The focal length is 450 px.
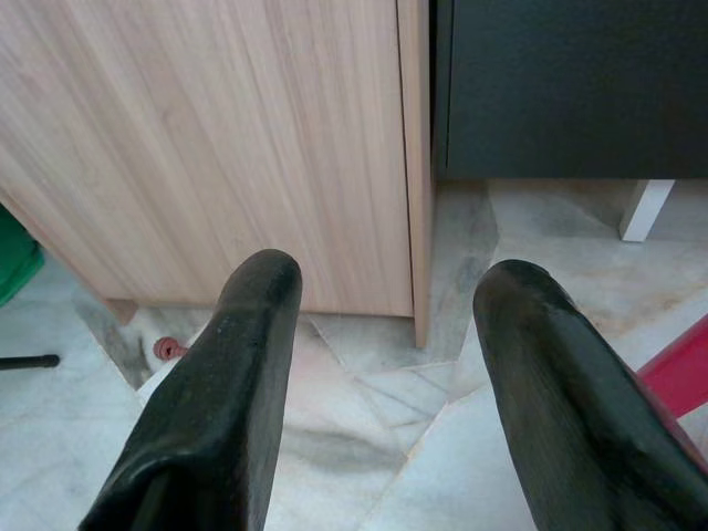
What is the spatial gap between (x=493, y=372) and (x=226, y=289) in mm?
60

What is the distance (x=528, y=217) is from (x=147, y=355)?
0.797 meters

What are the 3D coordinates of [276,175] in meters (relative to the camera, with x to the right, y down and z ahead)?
(-0.093, -0.101, 0.517)

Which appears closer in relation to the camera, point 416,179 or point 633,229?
point 416,179

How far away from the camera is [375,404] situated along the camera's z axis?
70.4 cm

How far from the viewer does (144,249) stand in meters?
0.674

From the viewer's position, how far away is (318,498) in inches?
24.61

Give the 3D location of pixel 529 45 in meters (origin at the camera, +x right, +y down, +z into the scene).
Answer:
(0.203, -0.255, 0.527)

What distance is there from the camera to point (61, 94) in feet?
1.570

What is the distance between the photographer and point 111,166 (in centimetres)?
55.1

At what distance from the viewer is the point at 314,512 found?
2.011 ft

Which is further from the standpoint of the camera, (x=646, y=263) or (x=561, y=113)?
(x=646, y=263)

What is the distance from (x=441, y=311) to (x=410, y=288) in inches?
7.52

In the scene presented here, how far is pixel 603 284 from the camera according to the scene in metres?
0.814

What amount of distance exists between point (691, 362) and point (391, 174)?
0.323 m

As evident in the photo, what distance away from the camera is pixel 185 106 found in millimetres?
465

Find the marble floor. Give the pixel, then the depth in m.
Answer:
(365, 441), 0.669 m

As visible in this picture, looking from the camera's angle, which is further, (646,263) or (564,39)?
(646,263)
